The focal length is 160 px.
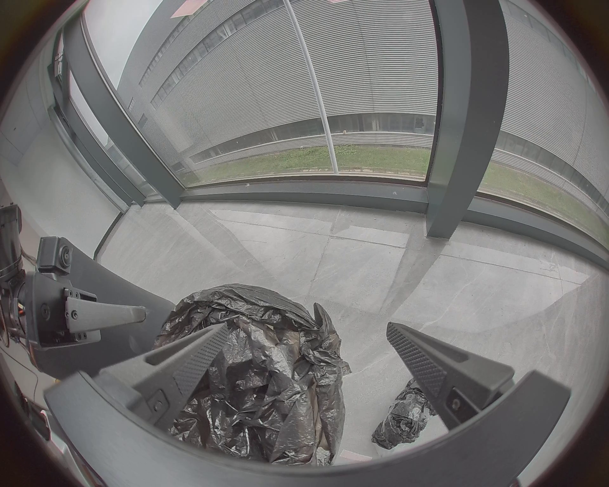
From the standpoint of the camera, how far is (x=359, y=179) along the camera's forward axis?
474 mm

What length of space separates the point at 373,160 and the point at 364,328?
442 millimetres

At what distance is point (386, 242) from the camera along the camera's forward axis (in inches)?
14.90

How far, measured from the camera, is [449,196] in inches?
9.37

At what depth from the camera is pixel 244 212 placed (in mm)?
639

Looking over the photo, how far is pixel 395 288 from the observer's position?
315 millimetres

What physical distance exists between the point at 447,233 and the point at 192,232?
951 mm

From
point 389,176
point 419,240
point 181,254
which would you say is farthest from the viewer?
point 181,254

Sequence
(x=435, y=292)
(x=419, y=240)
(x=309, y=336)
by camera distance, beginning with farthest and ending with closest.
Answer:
(x=419, y=240) → (x=435, y=292) → (x=309, y=336)

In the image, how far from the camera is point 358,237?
0.413m

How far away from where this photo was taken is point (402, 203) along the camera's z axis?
389 mm

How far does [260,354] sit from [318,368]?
0.161 ft

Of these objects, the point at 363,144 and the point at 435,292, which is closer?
the point at 435,292

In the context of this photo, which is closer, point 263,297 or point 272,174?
point 263,297

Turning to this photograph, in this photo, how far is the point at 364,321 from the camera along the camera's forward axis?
304mm

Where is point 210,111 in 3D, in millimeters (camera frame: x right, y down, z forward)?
(-320, -459, 422)

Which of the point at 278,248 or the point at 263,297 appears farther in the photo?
the point at 278,248

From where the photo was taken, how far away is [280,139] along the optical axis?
474 millimetres

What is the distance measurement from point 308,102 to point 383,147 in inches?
9.08

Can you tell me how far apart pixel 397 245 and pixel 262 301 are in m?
0.346

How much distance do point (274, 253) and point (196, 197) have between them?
29.78 inches

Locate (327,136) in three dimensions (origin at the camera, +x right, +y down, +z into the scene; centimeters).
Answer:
(6.8, -30.7, 41.5)

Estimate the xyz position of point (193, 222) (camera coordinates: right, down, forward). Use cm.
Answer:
(-56.6, -11.3, 74.6)
